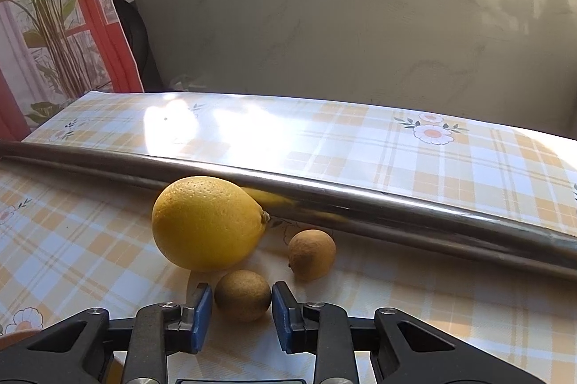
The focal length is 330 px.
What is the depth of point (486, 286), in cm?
14.6
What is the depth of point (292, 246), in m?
0.18
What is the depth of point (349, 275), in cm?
17.8
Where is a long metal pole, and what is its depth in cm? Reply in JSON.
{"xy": [399, 219], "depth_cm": 16.9}
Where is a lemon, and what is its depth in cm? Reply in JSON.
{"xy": [207, 223], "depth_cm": 16.6}
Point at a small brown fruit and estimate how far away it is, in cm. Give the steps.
Location: (311, 249)
Endpoints: (312, 229), (312, 280)
Span in the image = 280 − 229 = 51 px
Real span ≈ 2.7 cm
Depth = focal length × real span / span in the image = 330 × 2.7 / 51 = 17.5 cm
